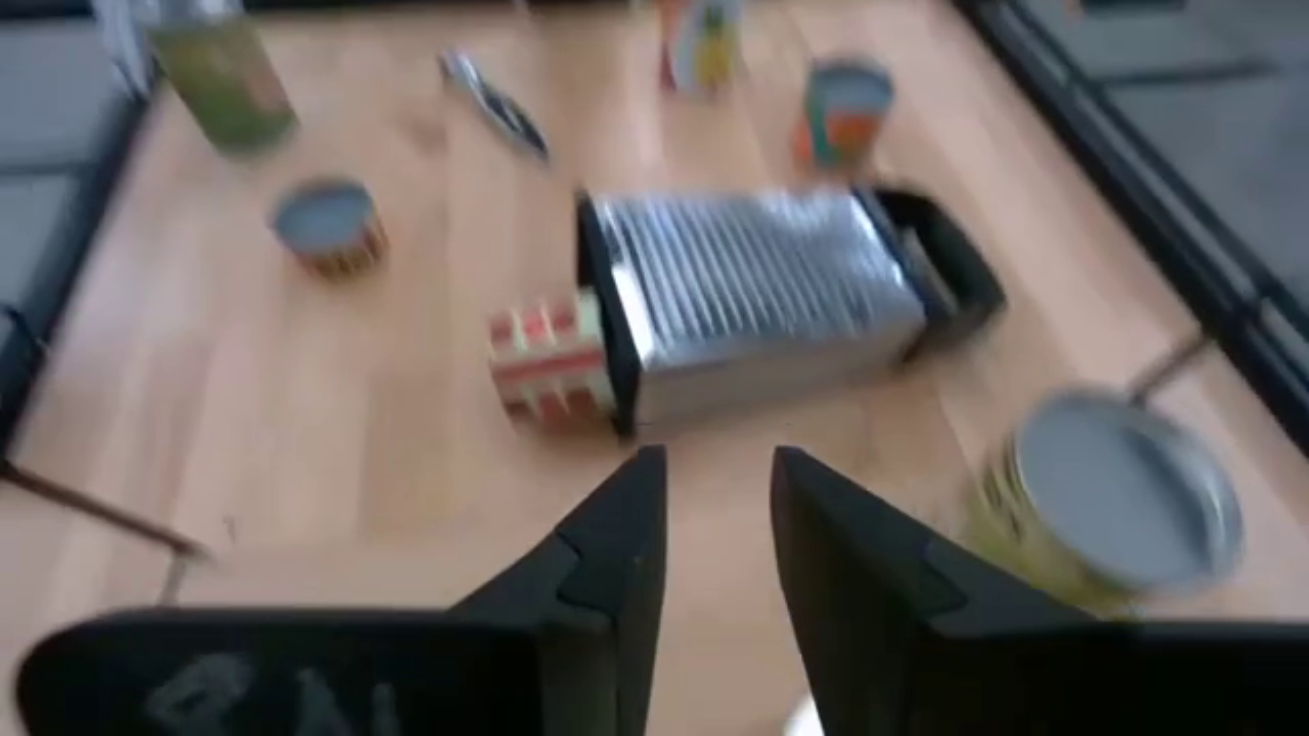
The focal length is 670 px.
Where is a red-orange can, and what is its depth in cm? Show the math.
Position in the image: (847, 90)
Edge pixels: (829, 169), (858, 60)
Size in pixels = √((858 - 829)² + (169 - 60)²) = 113 px
Actual size ≈ 8.0 cm
Distance from the camera = focal length · actual size / size in pixels = 670 · 8.0 / 113 = 47.4 cm
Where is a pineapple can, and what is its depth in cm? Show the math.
Position in the image: (702, 54)
Edge pixels: (663, 47), (737, 47)
Size in pixels = 737 - 663 = 74 px
Actual size ≈ 5.8 cm
Distance from the camera = focal length · actual size / size in pixels = 670 · 5.8 / 74 = 52.5 cm
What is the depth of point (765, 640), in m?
0.27
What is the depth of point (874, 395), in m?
0.39
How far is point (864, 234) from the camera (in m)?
0.39
